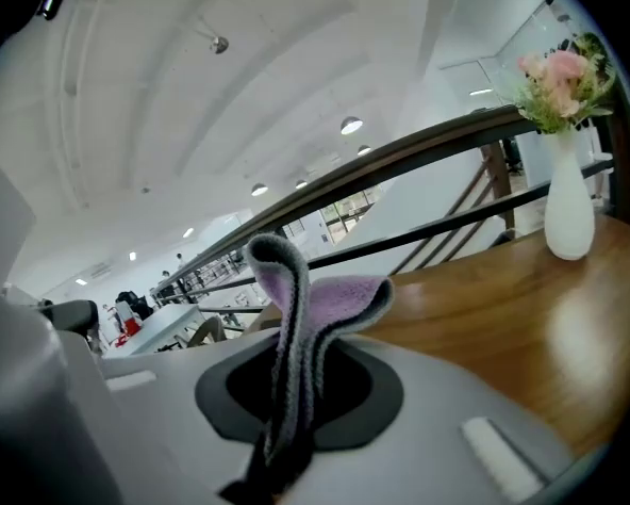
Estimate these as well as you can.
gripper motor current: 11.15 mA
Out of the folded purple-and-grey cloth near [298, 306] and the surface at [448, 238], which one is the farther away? the surface at [448, 238]
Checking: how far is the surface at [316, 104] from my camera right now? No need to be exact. 3.5 meters
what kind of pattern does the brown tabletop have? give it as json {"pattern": "wood grain"}
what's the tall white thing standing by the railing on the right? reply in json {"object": "vase"}
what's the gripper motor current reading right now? the gripper motor current is 11.15 mA.
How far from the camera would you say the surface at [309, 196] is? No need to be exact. 0.5 meters
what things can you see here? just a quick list cloth, vase of flowers, wooden table, railing, ceiling lights
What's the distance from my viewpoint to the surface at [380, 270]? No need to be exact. 1.9 meters
